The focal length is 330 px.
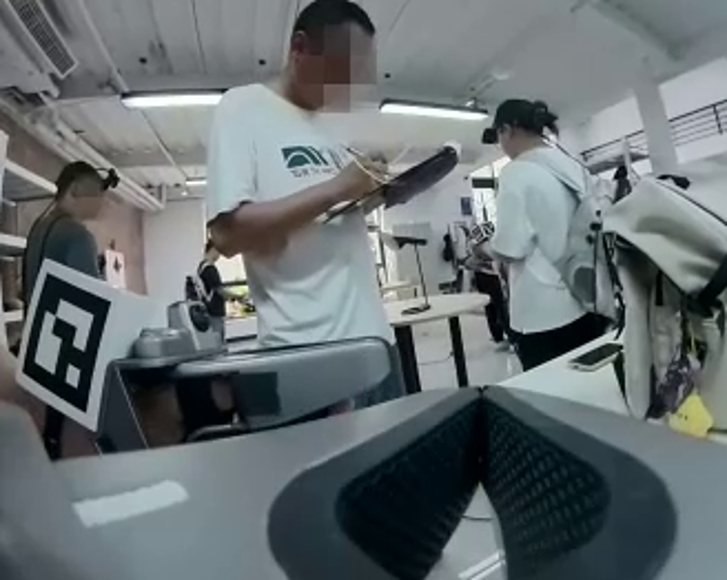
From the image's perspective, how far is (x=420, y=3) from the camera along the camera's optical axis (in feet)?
5.805

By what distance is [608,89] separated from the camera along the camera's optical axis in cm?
259.4

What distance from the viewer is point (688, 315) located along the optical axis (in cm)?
29.7

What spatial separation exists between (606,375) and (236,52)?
309.2 cm

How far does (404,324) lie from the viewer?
1.840 metres

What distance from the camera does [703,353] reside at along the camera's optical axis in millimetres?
275

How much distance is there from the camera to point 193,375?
157 mm

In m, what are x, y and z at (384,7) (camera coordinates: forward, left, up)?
(1.846, -0.003, 1.923)

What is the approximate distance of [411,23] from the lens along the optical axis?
1995 millimetres

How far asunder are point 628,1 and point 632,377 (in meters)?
2.884

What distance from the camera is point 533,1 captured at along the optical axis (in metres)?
1.566

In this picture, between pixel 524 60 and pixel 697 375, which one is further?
pixel 524 60

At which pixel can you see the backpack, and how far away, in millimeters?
(708, 308), 268 millimeters

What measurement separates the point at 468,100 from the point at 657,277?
11.610ft

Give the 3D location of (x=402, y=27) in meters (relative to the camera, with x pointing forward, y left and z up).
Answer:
(2.060, -0.160, 1.959)

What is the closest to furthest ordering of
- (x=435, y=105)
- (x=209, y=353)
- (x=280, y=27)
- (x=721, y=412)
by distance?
(x=209, y=353) < (x=721, y=412) < (x=280, y=27) < (x=435, y=105)

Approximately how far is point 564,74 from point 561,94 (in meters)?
0.491

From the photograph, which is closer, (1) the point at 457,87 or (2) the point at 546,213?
(2) the point at 546,213
